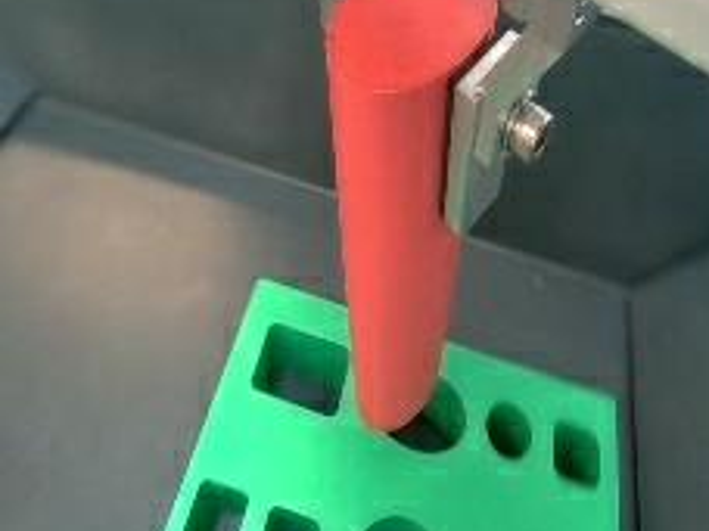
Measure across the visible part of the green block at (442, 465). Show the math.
True size ≈ 24.0 cm
Edges: (191, 465), (617, 465)
Apparent size = 617 - 191 = 426 px
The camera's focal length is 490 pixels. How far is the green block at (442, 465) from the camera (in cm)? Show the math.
Distance = focal length * true size / apparent size = 490 * 24.0 / 426 = 27.6 cm
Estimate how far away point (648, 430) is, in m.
0.33
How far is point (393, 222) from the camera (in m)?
0.13
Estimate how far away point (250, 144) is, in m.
0.41
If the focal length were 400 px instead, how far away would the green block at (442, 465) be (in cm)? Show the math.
Distance = focal length * true size / apparent size = 400 * 24.0 / 426 = 22.5 cm
